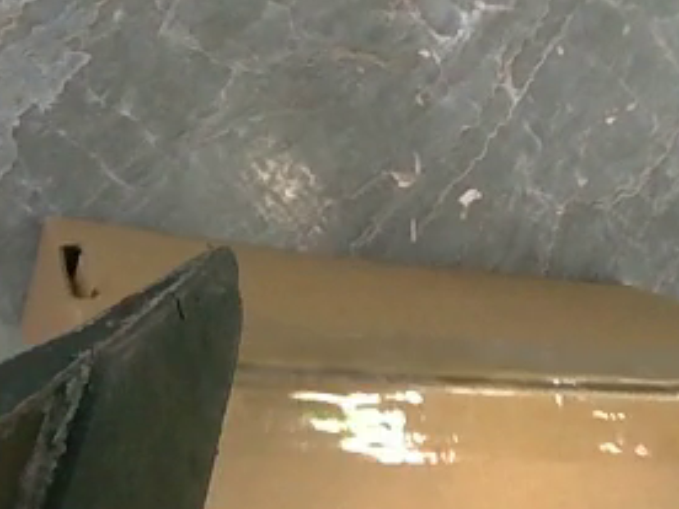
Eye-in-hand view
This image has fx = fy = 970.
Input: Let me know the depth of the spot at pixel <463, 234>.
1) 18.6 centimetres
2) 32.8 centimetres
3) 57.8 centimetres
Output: 2
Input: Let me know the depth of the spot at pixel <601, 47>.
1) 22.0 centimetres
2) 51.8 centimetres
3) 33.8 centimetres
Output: 3
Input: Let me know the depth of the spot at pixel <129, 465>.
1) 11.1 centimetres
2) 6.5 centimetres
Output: 1
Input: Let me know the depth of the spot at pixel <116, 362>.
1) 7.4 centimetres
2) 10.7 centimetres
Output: 2
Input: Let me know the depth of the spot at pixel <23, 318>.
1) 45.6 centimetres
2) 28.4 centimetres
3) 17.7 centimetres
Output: 2
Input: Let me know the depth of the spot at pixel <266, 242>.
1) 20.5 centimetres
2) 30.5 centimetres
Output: 2
